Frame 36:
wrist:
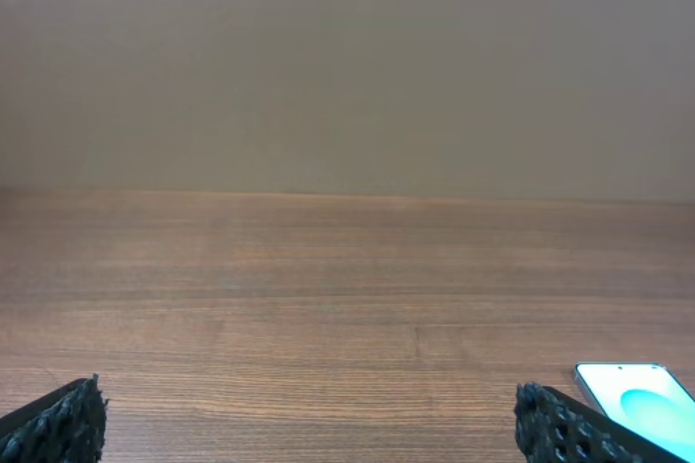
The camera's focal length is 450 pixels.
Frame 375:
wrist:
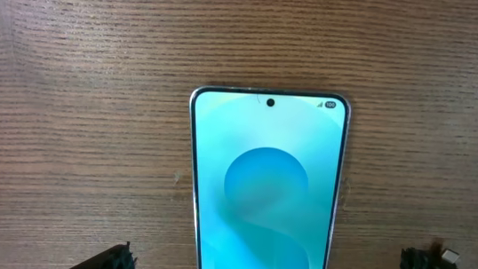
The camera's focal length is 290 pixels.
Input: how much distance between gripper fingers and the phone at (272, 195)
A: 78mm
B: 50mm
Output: B
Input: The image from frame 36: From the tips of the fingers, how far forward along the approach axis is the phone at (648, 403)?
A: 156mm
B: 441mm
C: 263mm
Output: A
